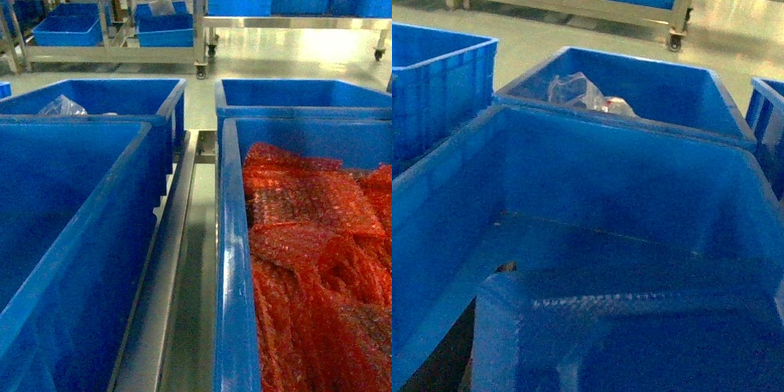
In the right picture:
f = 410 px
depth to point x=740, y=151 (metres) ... 0.484
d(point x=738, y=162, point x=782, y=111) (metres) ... 0.280
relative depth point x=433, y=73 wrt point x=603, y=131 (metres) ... 0.182
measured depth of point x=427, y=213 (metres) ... 0.354
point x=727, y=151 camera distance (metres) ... 0.490
